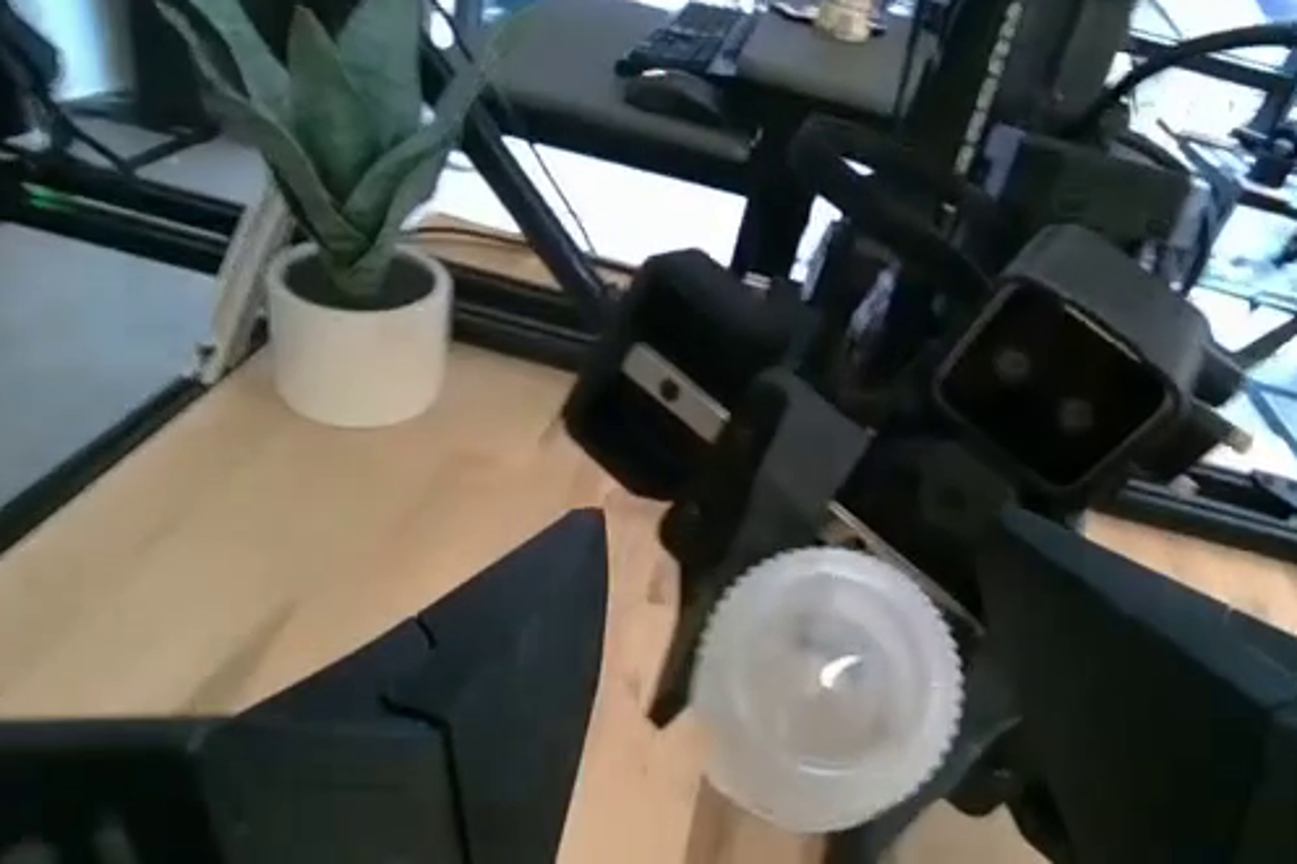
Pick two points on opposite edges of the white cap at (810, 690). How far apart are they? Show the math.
True size ≈ 3.2 cm
Endpoints: (692, 690), (961, 690)
Size in pixels = 961 - 692 = 269 px
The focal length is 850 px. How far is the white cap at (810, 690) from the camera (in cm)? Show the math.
Distance = focal length × true size / size in pixels = 850 × 3.2 / 269 = 10.1 cm
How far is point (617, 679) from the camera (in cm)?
38.0
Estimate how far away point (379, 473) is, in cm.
45.1
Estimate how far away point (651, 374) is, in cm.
22.2
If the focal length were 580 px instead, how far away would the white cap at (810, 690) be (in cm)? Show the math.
Distance = focal length × true size / size in pixels = 580 × 3.2 / 269 = 6.9 cm
